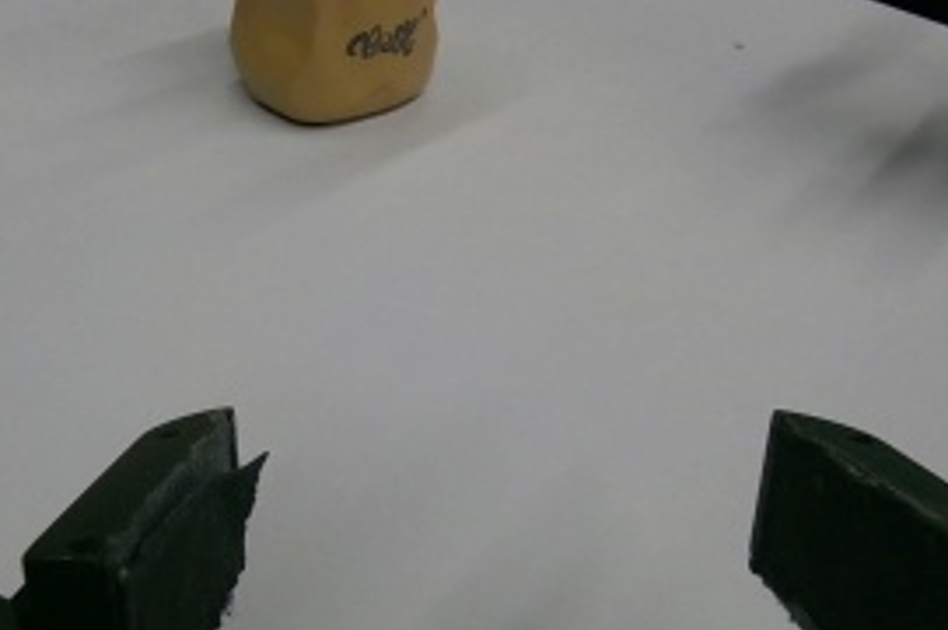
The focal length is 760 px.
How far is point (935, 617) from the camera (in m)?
0.072
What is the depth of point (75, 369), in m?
0.213
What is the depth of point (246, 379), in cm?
21.8
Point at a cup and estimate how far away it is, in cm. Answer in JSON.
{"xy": [337, 54], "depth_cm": 28.3}
